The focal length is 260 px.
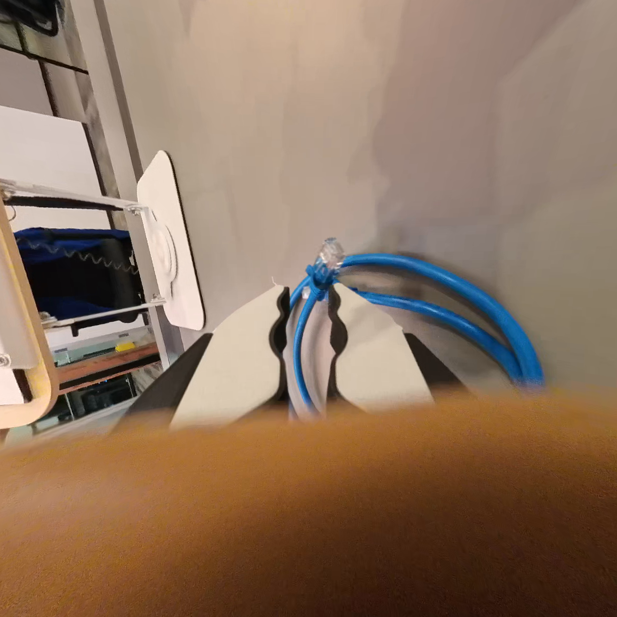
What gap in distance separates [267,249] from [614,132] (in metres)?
0.18

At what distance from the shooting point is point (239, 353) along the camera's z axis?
0.278ft

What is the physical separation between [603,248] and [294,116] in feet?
0.54

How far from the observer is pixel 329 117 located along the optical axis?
0.473 feet

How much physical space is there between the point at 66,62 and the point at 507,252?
5.78m

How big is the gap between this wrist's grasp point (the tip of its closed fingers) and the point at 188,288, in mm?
264

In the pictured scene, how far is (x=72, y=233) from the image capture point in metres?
1.55

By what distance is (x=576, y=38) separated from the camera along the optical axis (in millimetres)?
79

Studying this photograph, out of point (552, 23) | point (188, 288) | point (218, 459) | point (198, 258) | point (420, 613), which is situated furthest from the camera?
point (188, 288)

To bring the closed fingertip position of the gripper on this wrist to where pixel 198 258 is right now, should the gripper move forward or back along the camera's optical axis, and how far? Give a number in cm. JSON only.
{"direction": "forward", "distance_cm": 16.9}

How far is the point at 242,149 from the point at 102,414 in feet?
14.03

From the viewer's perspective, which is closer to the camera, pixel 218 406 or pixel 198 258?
pixel 218 406

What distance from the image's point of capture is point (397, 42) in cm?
11.3

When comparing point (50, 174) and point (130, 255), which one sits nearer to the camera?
point (130, 255)

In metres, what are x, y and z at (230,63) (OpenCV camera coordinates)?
(-0.058, -0.183, 0.193)

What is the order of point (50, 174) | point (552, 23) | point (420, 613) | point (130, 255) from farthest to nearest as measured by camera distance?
point (50, 174) > point (130, 255) > point (552, 23) > point (420, 613)

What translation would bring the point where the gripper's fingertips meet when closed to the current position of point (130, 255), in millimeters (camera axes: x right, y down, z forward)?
(-1310, -380, 1760)

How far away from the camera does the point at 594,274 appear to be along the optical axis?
0.284 feet

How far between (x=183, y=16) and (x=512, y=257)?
32.1 centimetres

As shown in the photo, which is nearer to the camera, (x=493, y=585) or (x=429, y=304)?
(x=493, y=585)

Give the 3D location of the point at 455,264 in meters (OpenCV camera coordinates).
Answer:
(0.066, -0.020, 0.116)

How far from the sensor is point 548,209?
0.298 feet

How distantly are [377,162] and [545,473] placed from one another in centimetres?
13.4

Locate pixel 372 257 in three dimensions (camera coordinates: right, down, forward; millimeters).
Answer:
(33, -27, 135)

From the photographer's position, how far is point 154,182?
34.9cm

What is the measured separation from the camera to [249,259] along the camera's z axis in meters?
0.23

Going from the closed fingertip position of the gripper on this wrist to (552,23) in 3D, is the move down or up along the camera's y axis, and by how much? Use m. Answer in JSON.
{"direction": "up", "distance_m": 0.079}
